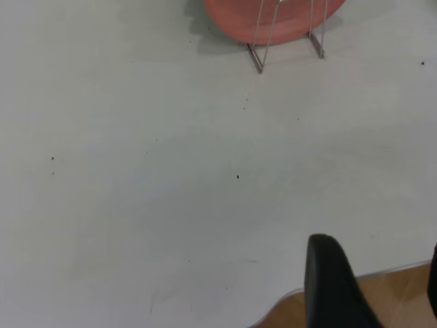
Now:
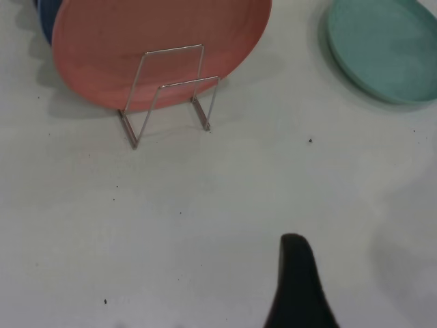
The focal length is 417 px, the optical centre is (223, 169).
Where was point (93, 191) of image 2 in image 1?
[228, 103]
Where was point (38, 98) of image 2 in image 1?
[190, 41]
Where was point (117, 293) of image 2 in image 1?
[247, 174]
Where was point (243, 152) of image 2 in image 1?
[355, 74]
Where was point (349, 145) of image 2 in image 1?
out of view
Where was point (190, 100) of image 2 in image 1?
[307, 35]
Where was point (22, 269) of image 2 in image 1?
[179, 153]
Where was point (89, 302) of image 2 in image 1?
[226, 178]
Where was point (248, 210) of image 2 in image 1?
[359, 119]
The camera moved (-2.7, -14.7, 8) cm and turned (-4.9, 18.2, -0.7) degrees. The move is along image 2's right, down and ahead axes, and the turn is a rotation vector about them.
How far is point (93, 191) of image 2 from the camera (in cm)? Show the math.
Match in image 1: (228, 103)
Lens distortion: small
Without the rotation = (228, 103) rotated by (4.9, -18.2, 0.7) degrees = (91, 61)
Disparity in y = 61 - 191 = -130 px
Pixels from centre = 61 - 169 = -108 px
Depth = (focal length * move down - pixels from centre * move ahead) / disparity = (417 * (-14.7) - (-108) * 8) / (-130) = (-6129.9 - (-864)) / (-130) = -5265.9 / (-130) = 40.5 cm
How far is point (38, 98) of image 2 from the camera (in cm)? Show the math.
Match in image 1: (190, 41)
Lens distortion: small
Without the rotation = (190, 41) rotated by (4.9, -18.2, 0.7) degrees = (47, -13)
Disparity in y = -13 - 98 = -111 px
Pixels from centre = -13 - 169 = -182 px
Depth = (focal length * move down - pixels from centre * move ahead) / disparity = (417 * (-14.7) - (-182) * 8) / (-111) = (-6129.9 - (-1456)) / (-111) = -4673.9 / (-111) = 42.1 cm
